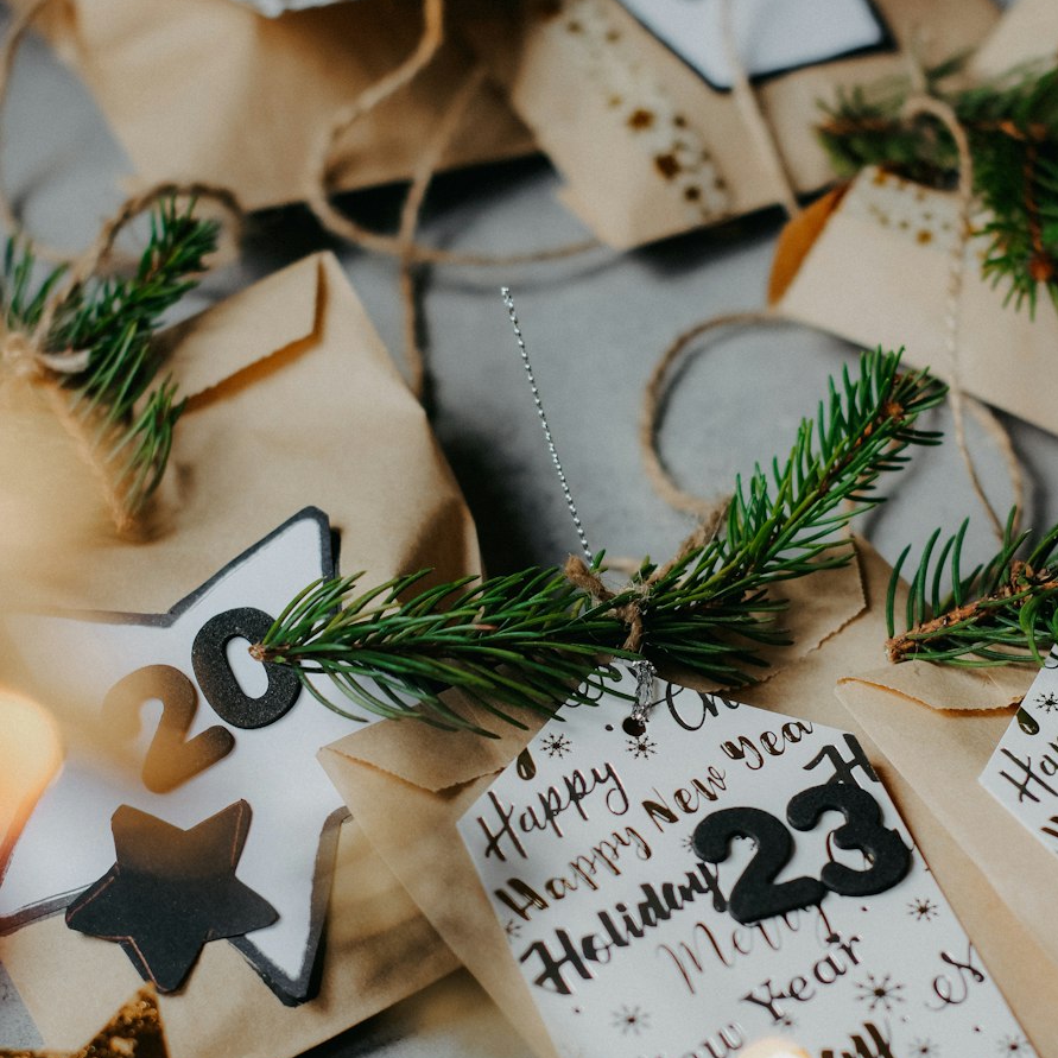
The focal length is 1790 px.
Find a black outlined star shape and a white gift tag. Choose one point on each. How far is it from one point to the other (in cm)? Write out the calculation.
Black outlined star shape: at (171, 892), depth: about 27.2 cm
White gift tag: at (764, 999), depth: about 25.6 cm
Difference across the image: about 9.0 cm
Depth difference = 27.2 - 25.6 = 1.6 cm
Straight-line distance = sqrt(difference across the image^2 + depth difference^2) = sqrt(9.0^2 + 1.6^2) = 9.1 cm
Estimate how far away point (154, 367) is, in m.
0.309
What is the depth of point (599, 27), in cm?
35.9
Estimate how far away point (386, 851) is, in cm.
26.5
